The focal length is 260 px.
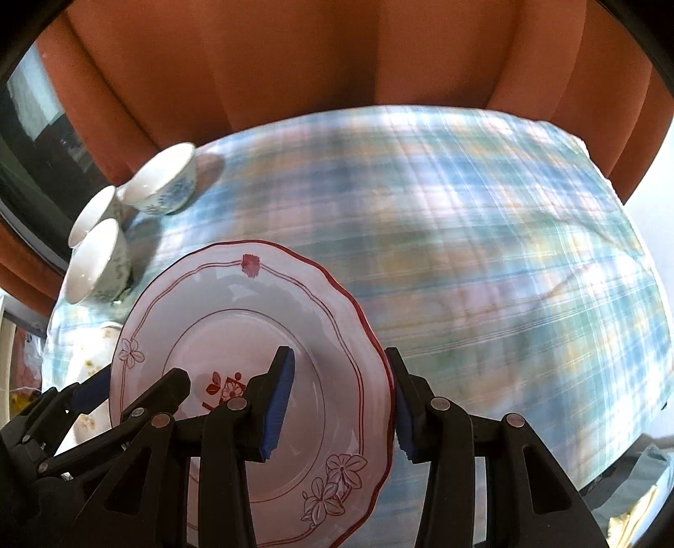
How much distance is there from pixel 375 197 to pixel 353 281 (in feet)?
0.362

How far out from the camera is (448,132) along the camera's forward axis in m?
0.329

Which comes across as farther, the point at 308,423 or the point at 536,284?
the point at 536,284

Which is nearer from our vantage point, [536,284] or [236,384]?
[236,384]

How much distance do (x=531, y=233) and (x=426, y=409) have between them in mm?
278

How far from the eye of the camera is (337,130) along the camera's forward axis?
0.350 m

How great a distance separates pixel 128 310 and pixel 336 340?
301 mm

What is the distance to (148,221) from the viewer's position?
31.9 centimetres

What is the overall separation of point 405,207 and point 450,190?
0.223 feet

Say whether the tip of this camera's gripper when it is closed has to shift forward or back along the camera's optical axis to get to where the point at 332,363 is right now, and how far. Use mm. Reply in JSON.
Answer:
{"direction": "back", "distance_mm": 25}

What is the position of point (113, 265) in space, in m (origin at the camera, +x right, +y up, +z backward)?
(-0.248, 0.027, -0.211)

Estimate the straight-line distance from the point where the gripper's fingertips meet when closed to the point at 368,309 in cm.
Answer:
9.9

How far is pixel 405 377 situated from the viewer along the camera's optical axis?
87 mm

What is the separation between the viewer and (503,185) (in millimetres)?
272

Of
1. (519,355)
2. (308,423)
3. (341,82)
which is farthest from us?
(341,82)

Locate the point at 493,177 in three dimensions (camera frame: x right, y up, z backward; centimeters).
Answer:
(21.3, 15.1, -28.0)

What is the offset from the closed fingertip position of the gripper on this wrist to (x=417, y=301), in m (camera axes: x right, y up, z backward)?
(0.071, 0.026, -0.091)

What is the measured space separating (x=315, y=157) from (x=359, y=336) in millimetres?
305

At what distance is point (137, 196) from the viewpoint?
10.86 inches

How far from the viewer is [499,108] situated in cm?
33.4

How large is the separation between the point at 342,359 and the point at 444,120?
42.8 cm

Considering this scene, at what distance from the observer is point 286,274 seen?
118 millimetres

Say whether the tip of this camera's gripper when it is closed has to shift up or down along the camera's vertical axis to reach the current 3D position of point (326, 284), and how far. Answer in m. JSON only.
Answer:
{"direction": "up", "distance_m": 0.038}

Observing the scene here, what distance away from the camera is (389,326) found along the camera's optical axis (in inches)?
8.41

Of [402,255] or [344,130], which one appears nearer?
[402,255]

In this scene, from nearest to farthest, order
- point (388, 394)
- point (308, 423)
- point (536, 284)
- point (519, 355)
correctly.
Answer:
1. point (388, 394)
2. point (308, 423)
3. point (519, 355)
4. point (536, 284)

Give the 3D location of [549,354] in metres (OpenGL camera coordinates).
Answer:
(0.204, -0.063, -0.179)
